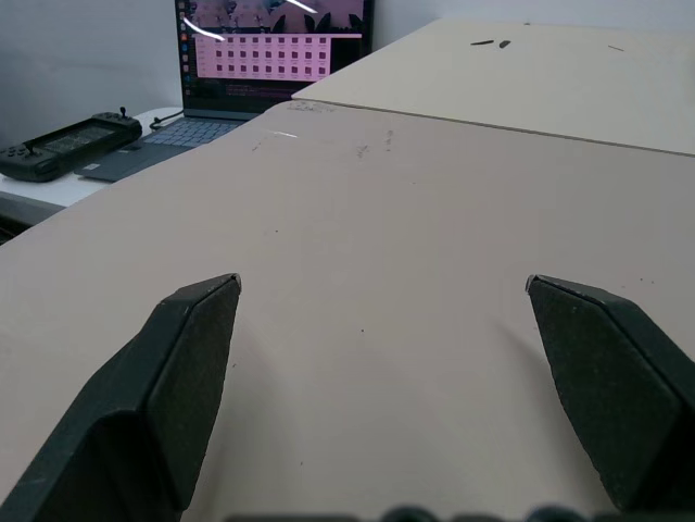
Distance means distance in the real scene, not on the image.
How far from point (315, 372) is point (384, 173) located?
0.445ft

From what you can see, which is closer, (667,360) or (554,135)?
(667,360)

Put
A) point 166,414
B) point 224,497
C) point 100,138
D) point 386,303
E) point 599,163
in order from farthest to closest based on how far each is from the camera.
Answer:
1. point 100,138
2. point 599,163
3. point 386,303
4. point 224,497
5. point 166,414

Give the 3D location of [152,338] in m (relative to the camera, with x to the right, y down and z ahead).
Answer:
(-0.031, 0.012, 0.068)

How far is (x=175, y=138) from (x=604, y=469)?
72.1 centimetres

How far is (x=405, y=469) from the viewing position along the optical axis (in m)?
0.095

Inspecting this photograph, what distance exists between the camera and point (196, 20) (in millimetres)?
729

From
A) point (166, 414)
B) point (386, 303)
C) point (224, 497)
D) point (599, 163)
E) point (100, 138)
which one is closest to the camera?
point (166, 414)

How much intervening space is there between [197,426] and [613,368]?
0.072 metres

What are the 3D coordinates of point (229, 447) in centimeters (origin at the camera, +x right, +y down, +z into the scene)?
(-2.6, 4.2, 9.6)

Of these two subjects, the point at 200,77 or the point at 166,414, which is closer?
the point at 166,414

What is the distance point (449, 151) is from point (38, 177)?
1.762 ft

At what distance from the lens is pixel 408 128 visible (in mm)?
276

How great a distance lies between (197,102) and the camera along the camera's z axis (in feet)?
2.586

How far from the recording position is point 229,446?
0.096 m

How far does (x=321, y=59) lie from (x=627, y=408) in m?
0.733

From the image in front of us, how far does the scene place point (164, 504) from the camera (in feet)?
0.221

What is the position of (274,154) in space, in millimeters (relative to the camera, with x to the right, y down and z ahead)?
(-42, -60, 247)

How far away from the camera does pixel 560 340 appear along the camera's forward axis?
0.090 m

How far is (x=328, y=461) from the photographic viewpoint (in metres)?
0.095

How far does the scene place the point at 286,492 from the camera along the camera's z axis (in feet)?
0.290

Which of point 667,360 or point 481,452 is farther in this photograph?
point 481,452

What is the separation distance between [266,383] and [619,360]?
0.257 feet
